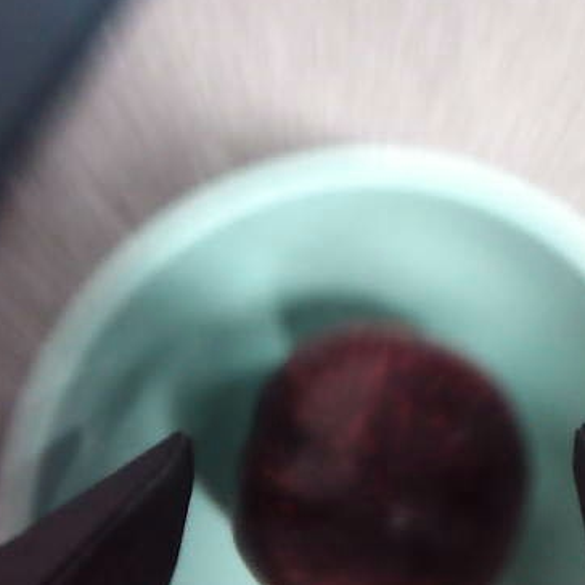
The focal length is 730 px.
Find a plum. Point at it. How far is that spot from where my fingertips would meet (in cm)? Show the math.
Where the fingertips would meet: at (392, 449), depth: about 12.3 cm
Plum: at (383, 481), depth: about 12.2 cm
Forward = object depth - fingertip depth = 12.2 - 12.3 = -0.1 cm
Right of the fingertips: about -0.2 cm
Down from the fingertips: about 0.5 cm
Straight-line distance = sqrt(forward^2 + right^2 + down^2) = sqrt((-0.1)^2 + (-0.2)^2 + 0.5^2) = 0.5 cm
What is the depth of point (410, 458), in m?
0.123
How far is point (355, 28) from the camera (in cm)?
19.6
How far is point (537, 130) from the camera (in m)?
0.198
